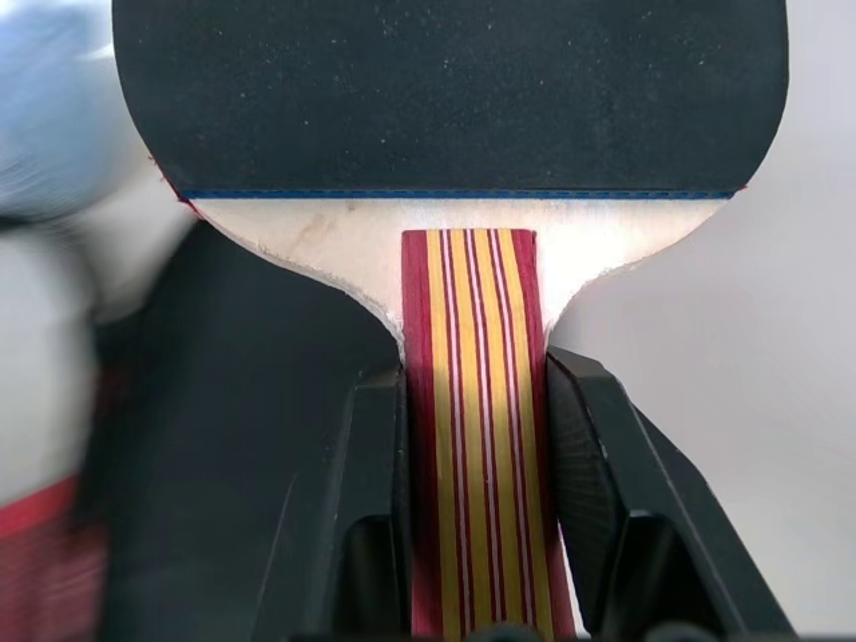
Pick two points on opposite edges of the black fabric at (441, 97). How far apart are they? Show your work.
True span ~ 13.0 cm
Edges: (126, 97), (784, 97)
Span in the image = 784 - 126 = 658 px
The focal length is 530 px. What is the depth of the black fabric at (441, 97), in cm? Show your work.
Depth = focal length * true span / span in the image = 530 * 13.0 / 658 = 10.5 cm
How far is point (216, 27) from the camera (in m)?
0.10
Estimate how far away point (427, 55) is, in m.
0.10
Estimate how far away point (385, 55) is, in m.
0.10
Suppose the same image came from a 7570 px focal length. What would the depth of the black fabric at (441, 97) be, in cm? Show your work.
Depth = focal length * true span / span in the image = 7570 * 13.0 / 658 = 149.6 cm
